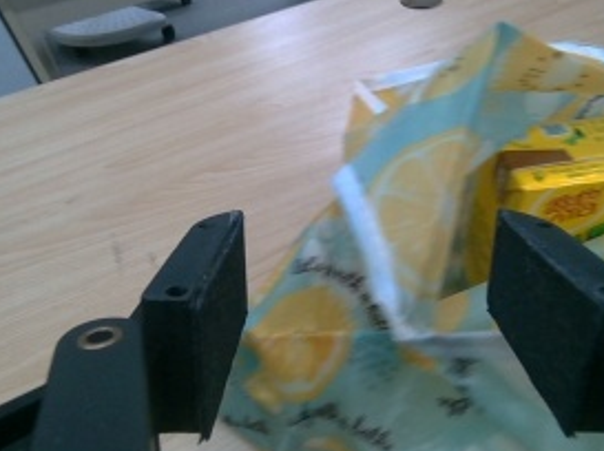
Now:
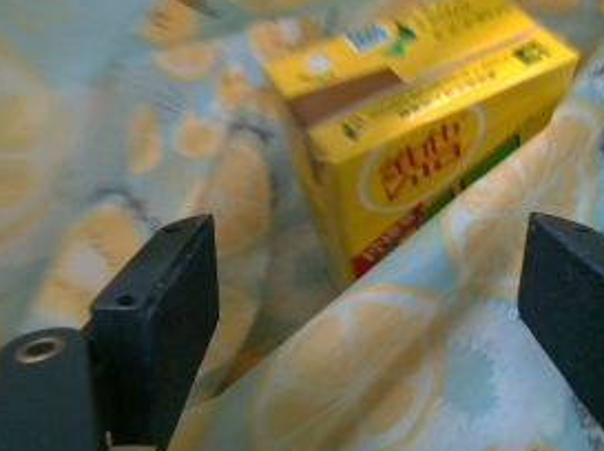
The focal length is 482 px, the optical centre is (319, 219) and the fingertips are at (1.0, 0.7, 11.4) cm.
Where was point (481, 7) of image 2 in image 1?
out of view
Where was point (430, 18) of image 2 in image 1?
[595, 129]
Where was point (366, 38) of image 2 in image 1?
[553, 130]
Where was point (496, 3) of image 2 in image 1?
out of view
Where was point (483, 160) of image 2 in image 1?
out of view
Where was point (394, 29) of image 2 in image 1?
[571, 129]
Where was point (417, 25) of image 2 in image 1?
[586, 130]
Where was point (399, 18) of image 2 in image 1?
[575, 124]
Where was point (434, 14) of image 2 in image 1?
[598, 127]
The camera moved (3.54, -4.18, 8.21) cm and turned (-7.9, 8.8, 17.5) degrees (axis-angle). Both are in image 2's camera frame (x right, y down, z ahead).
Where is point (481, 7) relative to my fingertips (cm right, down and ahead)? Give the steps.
In image 1: out of view, so can't triangulate
Estimated depth ~ 12.0 cm
Right of the camera = (x - centre x) * depth / focal length = (481 - 319) * 12.0 / 482 = 4.0 cm
Down from the camera = (y - centre y) * depth / focal length = (7 - 219) * 12.0 / 482 = -5.3 cm
Offset = (right, down, depth) - fingertips = (4.0, -5.3, 12.0) - (1.0, 0.7, 11.4) = (3.0, -6.0, 0.6) cm
Would the fingertips close on that exact spot? no
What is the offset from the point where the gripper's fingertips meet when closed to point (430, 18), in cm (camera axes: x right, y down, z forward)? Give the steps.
In image 1: (595, 129)
Lens distortion: small, but the point shifts too little to triangulate reliably
Estimated depth ~ 11.9 cm
Right of the camera = (x - centre x) * depth / focal length = (430 - 319) * 11.9 / 482 = 2.7 cm
Down from the camera = (y - centre y) * depth / focal length = (18 - 219) * 11.9 / 482 = -5.0 cm
Offset = (right, down, depth) - fingertips = (2.7, -5.0, 11.9) - (1.0, 0.7, 11.4) = (1.7, -5.7, 0.5) cm
Would the fingertips close on that exact spot? no
